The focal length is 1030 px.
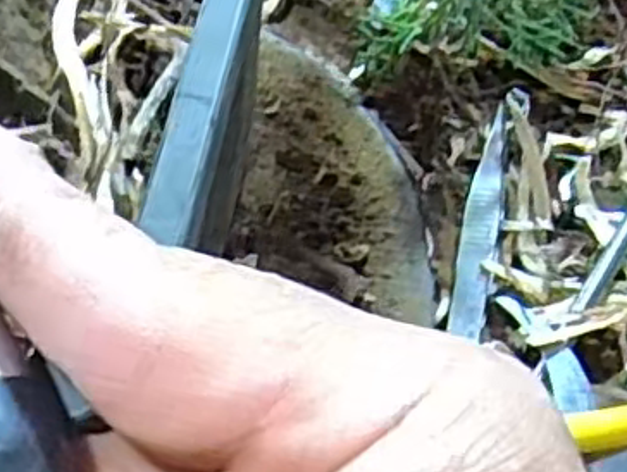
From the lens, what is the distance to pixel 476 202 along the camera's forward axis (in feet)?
0.966

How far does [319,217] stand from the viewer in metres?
0.293

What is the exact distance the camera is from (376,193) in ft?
0.981

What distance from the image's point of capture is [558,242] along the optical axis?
29.4cm

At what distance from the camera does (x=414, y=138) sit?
327 mm

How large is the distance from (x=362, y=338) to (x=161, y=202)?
50mm

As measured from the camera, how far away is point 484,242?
11.28 inches

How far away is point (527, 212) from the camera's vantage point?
29.8cm

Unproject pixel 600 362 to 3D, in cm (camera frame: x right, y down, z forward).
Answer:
(7.9, 3.5, 27.7)

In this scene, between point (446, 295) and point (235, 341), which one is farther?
point (446, 295)

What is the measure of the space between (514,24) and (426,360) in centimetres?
24.1

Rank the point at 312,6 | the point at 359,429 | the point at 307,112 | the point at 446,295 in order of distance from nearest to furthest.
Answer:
1. the point at 359,429
2. the point at 446,295
3. the point at 307,112
4. the point at 312,6

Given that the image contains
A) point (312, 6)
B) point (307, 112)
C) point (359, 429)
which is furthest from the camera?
point (312, 6)

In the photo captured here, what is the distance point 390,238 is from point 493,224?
1.16 inches

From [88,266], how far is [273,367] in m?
0.025

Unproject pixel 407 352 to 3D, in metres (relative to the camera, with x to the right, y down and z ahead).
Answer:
(0.011, 0.014, 0.119)

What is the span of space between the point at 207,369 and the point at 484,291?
172mm

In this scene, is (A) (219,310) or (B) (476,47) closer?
(A) (219,310)

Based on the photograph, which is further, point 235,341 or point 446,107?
point 446,107

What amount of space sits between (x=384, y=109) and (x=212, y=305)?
230 millimetres

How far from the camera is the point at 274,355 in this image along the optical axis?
0.383ft

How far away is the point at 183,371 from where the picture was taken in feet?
0.385

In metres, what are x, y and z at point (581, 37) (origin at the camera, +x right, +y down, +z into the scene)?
(0.089, -0.066, 0.338)
